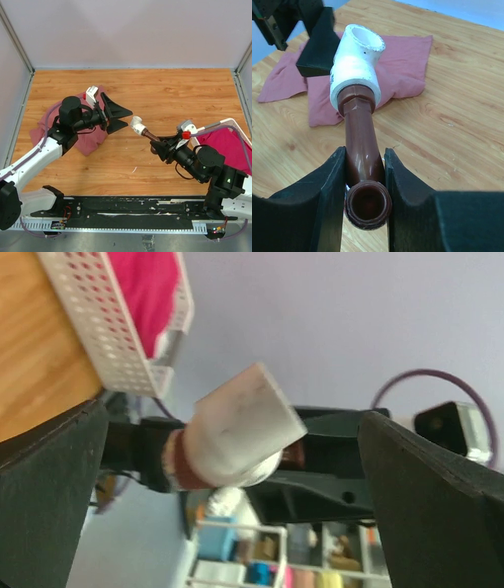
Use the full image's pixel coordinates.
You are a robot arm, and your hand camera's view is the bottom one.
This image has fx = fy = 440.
For the fingers to line up with the fitting at (247, 422), the hand should shift 0.6 centimeters right.
The fitting at (247, 422) appears at a camera distance of 15.4 centimeters.
